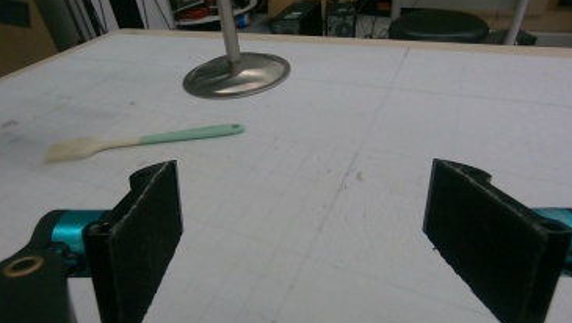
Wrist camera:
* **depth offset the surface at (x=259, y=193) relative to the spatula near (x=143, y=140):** -75 mm
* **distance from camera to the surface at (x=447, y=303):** 187 mm
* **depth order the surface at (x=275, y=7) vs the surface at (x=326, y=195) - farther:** The surface at (x=275, y=7)
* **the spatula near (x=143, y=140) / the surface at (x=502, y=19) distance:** 2175 mm
